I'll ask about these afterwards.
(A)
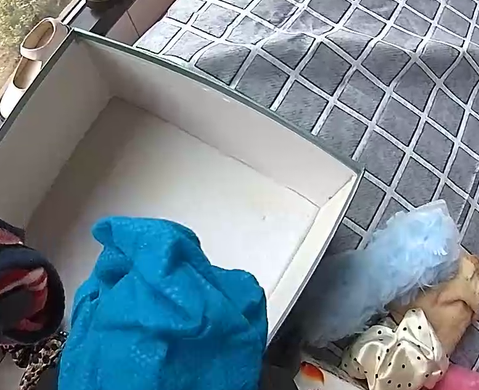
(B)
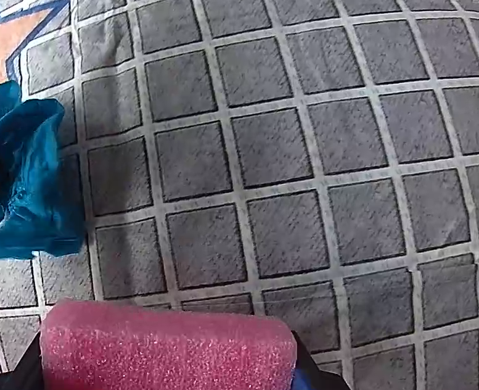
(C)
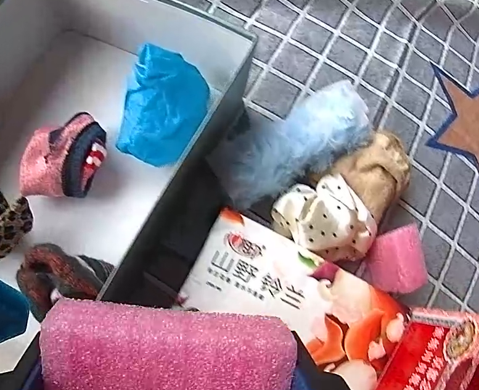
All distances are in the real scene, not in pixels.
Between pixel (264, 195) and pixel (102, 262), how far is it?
0.131 metres
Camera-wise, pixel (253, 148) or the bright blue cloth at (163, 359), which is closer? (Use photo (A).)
Pretty sure it's the bright blue cloth at (163, 359).
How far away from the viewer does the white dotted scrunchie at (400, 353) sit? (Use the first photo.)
Maybe 0.214 metres.
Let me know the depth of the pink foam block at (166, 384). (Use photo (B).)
It's roughly 0.088 metres from the lens.
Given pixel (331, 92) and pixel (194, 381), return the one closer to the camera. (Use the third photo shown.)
Pretty sure it's pixel (194, 381).
